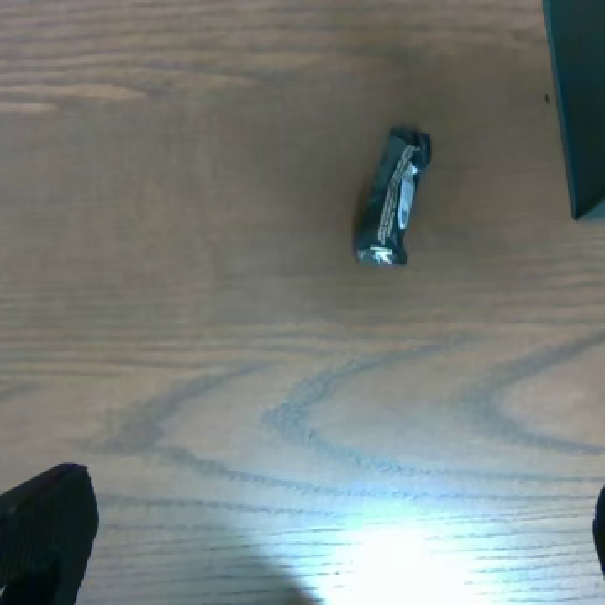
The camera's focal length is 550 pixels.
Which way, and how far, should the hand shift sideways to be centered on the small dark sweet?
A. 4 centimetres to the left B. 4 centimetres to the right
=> B.
